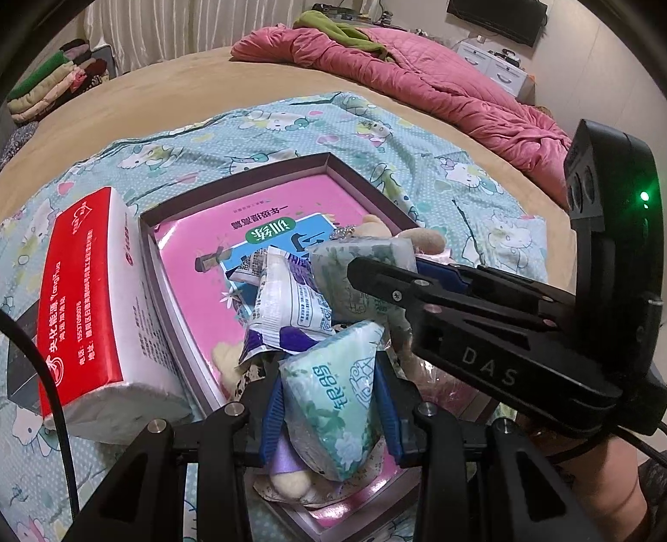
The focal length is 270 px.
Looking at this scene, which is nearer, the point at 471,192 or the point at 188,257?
the point at 188,257

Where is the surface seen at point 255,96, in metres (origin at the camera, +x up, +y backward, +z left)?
(0.397, -0.484, 0.174)

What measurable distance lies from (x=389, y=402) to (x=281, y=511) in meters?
0.105

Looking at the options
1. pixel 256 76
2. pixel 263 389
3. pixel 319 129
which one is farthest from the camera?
pixel 256 76

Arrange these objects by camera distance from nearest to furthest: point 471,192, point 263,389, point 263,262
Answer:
1. point 263,389
2. point 263,262
3. point 471,192

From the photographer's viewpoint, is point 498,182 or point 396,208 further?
point 498,182

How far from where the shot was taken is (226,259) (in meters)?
0.216

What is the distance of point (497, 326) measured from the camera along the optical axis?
0.078 meters

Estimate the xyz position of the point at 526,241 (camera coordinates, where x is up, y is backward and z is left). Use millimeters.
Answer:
(47, -301, -272)

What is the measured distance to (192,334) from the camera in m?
0.173

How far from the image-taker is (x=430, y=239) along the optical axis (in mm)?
181

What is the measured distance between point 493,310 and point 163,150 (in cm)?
44.3

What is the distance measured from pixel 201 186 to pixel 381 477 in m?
0.290

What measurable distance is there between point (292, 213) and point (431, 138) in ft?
1.120

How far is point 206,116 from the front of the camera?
1.319ft

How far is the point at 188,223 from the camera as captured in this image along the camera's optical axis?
0.746 feet

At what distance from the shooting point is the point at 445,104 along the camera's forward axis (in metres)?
0.530

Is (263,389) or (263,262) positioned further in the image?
(263,262)

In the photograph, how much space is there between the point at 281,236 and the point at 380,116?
359 mm

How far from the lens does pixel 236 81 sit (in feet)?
1.821

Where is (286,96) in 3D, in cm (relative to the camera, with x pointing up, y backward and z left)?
(39.6, -49.7, 10.3)

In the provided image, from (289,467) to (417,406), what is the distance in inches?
2.68

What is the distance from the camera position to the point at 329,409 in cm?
8.6
